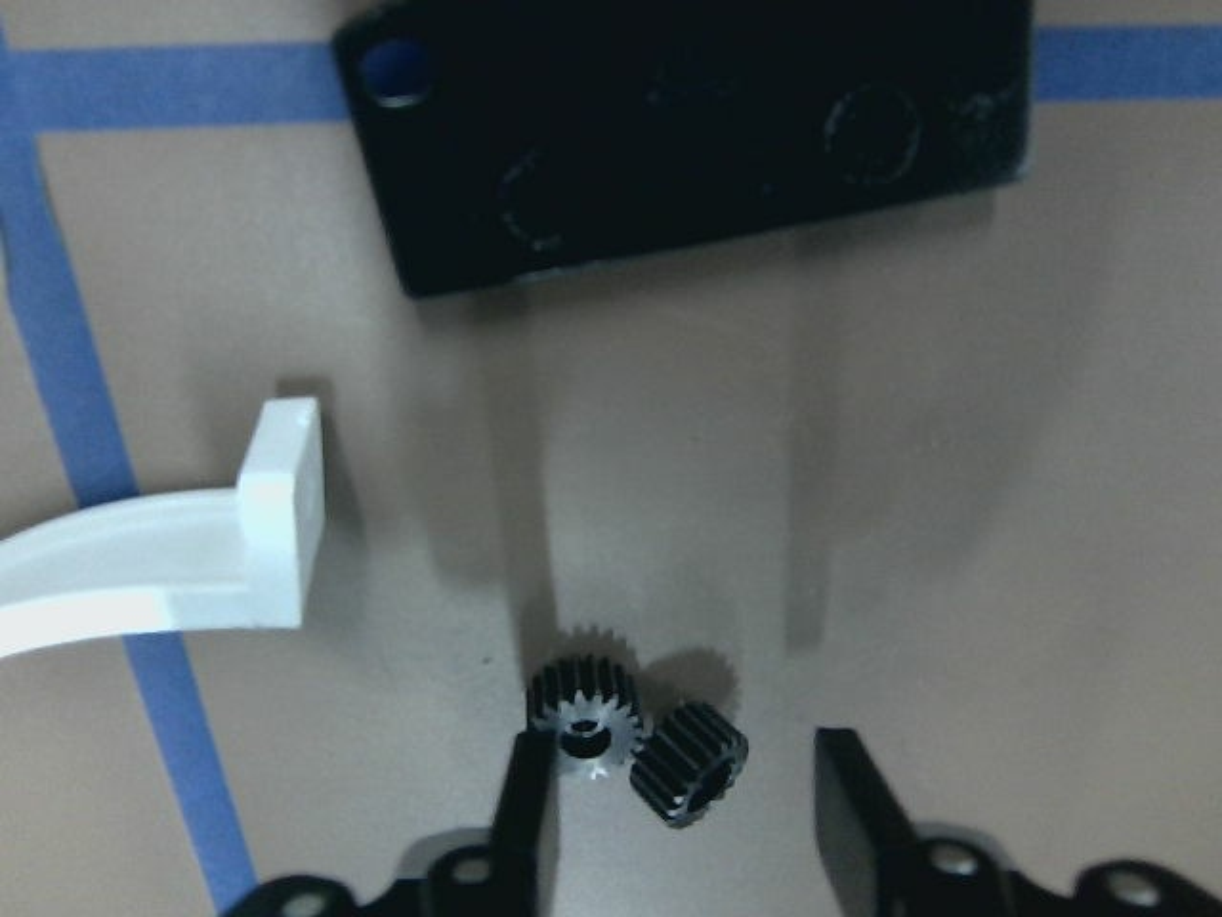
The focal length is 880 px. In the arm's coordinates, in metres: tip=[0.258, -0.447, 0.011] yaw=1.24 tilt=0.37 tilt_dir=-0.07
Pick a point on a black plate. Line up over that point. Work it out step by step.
Black plate: pixel (688, 134)
Spot straight below the gripper: (677, 746)
Gap right in the picture ≈ -0.002 m
Gap up in the picture ≈ 0.110 m
Picture right, in the arm's axes = (cos(yaw), sin(yaw)) = (cos(1.24), sin(1.24)) = (0.325, 0.946)
Picture up, in the arm's axes = (-sin(yaw), cos(yaw)) = (-0.946, 0.325)
Move = gap right * picture right + gap up * picture up = -0.002 * (0.325, 0.946) + 0.110 * (-0.946, 0.325) = (-0.105, 0.034) m
Goal = tip + move = (0.258, -0.447) + (-0.105, 0.034) = (0.153, -0.413) m
Length of the move = sqrt((-0.105)^2 + 0.034^2) = 0.110 m
Lined up already (within 0.02 m)? 0.110 >= 0.02, so no
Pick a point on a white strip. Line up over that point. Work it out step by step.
White strip: pixel (212, 554)
Spot straight below the gripper: (677, 746)
Gap right in the picture ≈ -0.072 m
Gap up in the picture ≈ 0.053 m
Picture right, in the arm's axes = (cos(yaw), sin(yaw)) = (cos(1.24), sin(1.24)) = (0.325, 0.946)
Picture up, in the arm's axes = (-sin(yaw), cos(yaw)) = (-0.946, 0.325)
Move = gap right * picture right + gap up * picture up = -0.072 * (0.325, 0.946) + 0.053 * (-0.946, 0.325) = (-0.074, -0.051) m
Goal = tip + move = (0.258, -0.447) + (-0.074, -0.051) = (0.184, -0.498) m
Length of the move = sqrt((-0.074)^2 + (-0.051)^2) = 0.090 m
Lined up already (within 0.02 m)? 0.090 >= 0.02, so no
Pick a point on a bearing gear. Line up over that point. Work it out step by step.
Bearing gear: pixel (587, 702)
Spot straight below the gripper: (677, 746)
Gap right in the picture ≈ -0.017 m
Gap up in the picture ≈ 0.012 m
Picture right, in the arm's axes = (cos(yaw), sin(yaw)) = (cos(1.24), sin(1.24)) = (0.325, 0.946)
Picture up, in the arm's axes = (-sin(yaw), cos(yaw)) = (-0.946, 0.325)
Move = gap right * picture right + gap up * picture up = -0.017 * (0.325, 0.946) + 0.012 * (-0.946, 0.325) = (-0.017, -0.012) m
Goal = tip + move = (0.258, -0.447) + (-0.017, -0.012) = (0.241, -0.459) m
Length of the move = sqrt((-0.017)^2 + (-0.012)^2) = 0.021 m
Lined up already (within 0.02 m)? 0.021 >= 0.02, so no
